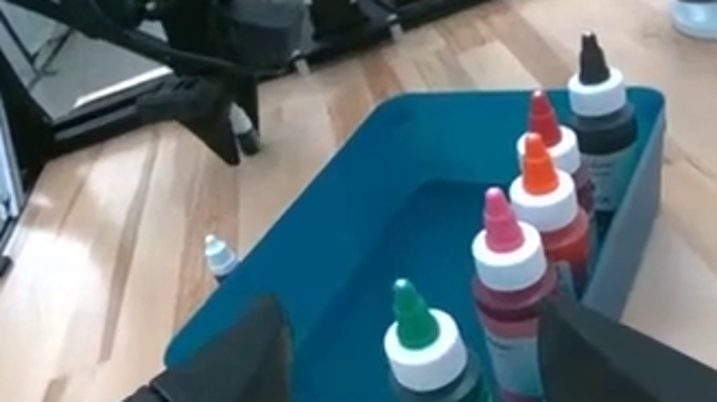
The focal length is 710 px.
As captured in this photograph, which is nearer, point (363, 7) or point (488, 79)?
point (488, 79)

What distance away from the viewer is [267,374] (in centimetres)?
8.3

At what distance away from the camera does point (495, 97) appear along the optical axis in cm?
45.4

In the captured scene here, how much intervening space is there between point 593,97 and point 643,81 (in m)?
0.205

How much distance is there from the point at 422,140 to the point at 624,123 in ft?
0.527

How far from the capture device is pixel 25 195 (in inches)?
28.68

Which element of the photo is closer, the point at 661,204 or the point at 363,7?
the point at 661,204

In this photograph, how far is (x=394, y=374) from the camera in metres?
0.259

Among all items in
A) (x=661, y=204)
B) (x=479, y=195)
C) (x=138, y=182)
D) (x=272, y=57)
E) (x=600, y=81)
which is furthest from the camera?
(x=138, y=182)

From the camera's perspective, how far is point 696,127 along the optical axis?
472 mm

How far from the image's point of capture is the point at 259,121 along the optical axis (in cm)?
66.2

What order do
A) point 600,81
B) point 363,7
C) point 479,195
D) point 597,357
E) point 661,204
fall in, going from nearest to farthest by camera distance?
point 597,357 < point 600,81 < point 661,204 < point 479,195 < point 363,7

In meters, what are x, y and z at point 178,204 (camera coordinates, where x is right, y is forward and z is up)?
(-0.157, 0.614, -0.003)

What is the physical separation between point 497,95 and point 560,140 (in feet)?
0.427

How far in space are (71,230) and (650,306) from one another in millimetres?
490

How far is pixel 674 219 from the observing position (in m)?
0.409

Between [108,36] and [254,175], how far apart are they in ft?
0.571

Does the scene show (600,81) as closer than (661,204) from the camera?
Yes

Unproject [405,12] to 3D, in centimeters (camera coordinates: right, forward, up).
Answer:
(5.1, 77.7, 20.7)

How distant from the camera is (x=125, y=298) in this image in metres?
0.518

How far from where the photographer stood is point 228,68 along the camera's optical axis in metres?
0.569

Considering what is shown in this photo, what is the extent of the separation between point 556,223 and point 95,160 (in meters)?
0.580

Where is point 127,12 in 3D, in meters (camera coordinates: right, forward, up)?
(-0.157, 0.478, 0.128)
